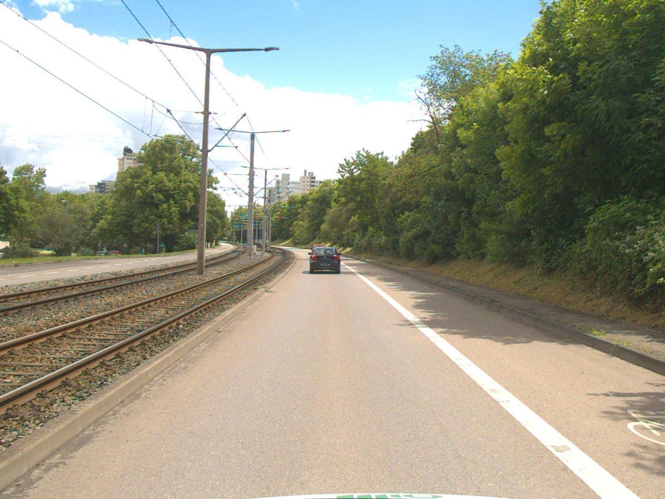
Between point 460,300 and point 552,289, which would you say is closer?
point 552,289

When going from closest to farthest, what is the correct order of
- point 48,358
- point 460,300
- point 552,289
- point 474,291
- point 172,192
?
point 48,358 < point 552,289 < point 460,300 < point 474,291 < point 172,192

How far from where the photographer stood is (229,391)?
23.4 ft

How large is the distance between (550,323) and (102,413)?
9522mm

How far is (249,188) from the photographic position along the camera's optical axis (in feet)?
195

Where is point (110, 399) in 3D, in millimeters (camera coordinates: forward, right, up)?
(6079, -1981, -1278)

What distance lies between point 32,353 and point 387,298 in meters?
11.9

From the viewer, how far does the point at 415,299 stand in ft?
67.6

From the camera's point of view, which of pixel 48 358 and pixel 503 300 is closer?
pixel 48 358

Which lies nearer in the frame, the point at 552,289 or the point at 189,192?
the point at 552,289

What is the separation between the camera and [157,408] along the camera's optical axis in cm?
635

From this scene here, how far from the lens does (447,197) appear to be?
35445 mm

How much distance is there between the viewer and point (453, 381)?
7717mm

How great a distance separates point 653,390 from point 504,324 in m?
6.29

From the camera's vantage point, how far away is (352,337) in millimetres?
11372

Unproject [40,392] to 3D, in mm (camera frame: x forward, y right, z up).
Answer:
(7214, -3086, -1444)

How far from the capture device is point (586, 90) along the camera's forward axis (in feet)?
49.3

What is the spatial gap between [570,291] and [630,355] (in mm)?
8289

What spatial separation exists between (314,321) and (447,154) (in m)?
22.6

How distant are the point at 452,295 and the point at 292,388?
50.7 ft

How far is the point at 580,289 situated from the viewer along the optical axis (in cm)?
1737

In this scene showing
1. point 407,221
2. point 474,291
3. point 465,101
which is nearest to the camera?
point 474,291

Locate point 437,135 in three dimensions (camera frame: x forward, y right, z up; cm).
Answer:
(4311, 677, 700)
